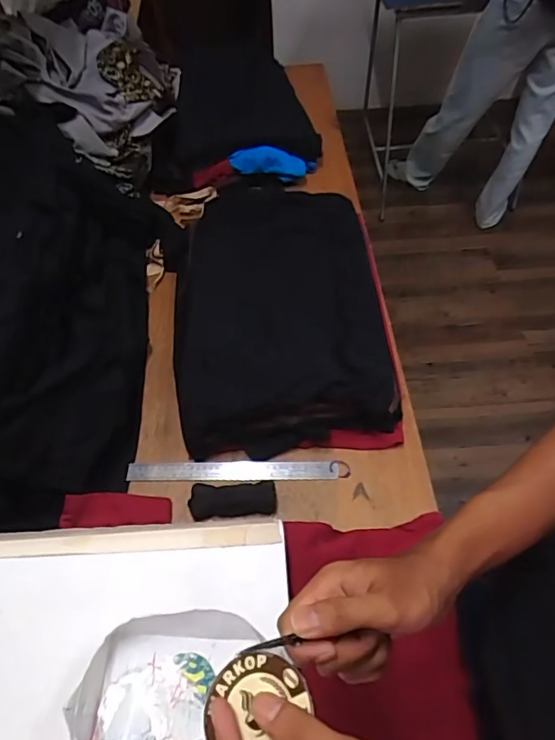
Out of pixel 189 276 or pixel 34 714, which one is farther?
pixel 189 276

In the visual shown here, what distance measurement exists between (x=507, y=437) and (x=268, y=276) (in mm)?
1137

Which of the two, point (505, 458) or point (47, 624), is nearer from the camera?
point (47, 624)

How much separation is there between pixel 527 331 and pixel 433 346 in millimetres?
383

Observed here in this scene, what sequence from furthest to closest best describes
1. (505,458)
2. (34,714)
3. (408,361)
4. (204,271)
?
(408,361)
(505,458)
(204,271)
(34,714)

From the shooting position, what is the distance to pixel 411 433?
81.5 cm

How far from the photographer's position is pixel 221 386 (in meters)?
0.704

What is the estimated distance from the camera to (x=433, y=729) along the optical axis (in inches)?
24.21

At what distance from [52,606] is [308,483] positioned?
0.383 m

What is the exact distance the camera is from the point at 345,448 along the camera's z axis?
0.802 metres

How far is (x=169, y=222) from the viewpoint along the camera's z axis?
41.70 inches

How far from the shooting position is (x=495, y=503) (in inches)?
15.64

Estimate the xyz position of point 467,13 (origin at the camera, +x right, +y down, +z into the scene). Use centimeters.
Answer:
(72.4, -136.0, 191.8)

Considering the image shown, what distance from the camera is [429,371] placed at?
182.2 cm

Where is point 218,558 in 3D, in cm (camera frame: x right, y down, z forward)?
(-6.5, 20.8, 55.4)

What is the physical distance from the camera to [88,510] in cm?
72.8

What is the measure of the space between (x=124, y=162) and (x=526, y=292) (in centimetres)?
167.4

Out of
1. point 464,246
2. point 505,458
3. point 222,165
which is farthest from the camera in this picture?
point 464,246

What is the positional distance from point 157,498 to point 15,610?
10.13 inches

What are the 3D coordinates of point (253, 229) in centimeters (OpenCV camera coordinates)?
(-4.9, -28.1, 100.9)

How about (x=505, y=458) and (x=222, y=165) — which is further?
(x=505, y=458)

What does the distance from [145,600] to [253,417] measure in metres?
0.297

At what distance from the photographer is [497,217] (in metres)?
2.269
